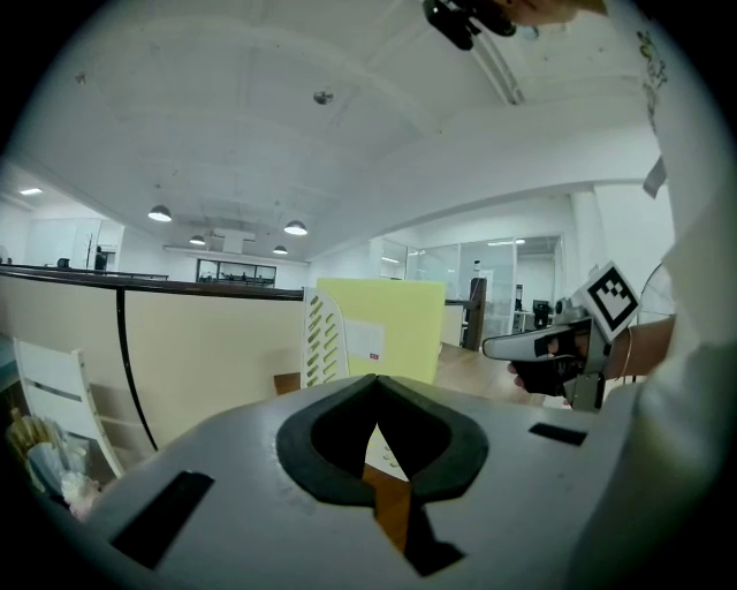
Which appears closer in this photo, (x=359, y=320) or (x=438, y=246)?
(x=359, y=320)

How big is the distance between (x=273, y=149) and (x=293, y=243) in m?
3.516

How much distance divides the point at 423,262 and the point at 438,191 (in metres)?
2.337

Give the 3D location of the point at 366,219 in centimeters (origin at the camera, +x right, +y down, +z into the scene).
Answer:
(-10.9, -150.9, 344.0)

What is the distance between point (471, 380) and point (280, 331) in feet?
2.316

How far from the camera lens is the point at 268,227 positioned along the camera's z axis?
481.4 centimetres

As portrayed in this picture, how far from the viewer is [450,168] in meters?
2.088

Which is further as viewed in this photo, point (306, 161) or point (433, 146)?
point (306, 161)

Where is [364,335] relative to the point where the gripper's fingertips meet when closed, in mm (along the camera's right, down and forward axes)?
(-19, 9, 134)

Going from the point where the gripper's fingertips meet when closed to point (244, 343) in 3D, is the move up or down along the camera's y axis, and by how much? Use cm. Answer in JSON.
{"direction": "down", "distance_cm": 10.5}

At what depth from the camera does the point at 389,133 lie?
7.240 ft

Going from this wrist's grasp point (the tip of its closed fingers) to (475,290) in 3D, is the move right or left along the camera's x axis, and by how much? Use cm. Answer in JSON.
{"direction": "right", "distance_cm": 111.5}

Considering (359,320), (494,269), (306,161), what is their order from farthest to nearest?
1. (494,269)
2. (306,161)
3. (359,320)

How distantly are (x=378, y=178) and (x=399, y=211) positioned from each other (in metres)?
1.043

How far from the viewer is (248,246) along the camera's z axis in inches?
195.44

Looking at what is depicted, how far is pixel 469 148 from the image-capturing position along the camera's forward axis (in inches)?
72.23

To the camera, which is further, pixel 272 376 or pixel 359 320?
pixel 272 376

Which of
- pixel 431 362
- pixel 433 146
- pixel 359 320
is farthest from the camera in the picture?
pixel 433 146

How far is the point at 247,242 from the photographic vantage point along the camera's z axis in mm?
4925

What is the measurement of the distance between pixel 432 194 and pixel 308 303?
8.999ft

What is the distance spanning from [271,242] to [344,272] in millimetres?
3017

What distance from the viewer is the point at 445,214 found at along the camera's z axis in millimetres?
2391

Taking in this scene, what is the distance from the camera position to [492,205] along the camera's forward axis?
6.306 feet

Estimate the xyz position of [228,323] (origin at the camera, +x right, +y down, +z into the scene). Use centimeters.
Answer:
(-41.8, 9.1, 41.8)

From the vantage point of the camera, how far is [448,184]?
2.149 metres

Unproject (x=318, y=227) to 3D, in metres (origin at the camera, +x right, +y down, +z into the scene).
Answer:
(-1.645, -1.984, 5.017)

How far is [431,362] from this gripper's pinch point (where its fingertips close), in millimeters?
123
